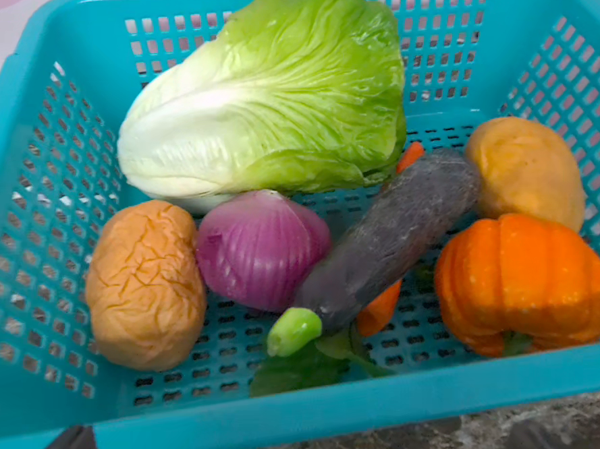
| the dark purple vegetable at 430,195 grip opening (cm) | 3.1 |
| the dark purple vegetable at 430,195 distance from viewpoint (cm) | 23.9 |
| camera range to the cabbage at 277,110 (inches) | 9.8 |
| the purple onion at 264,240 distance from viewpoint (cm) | 22.1 |
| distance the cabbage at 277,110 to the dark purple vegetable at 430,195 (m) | 0.092 |
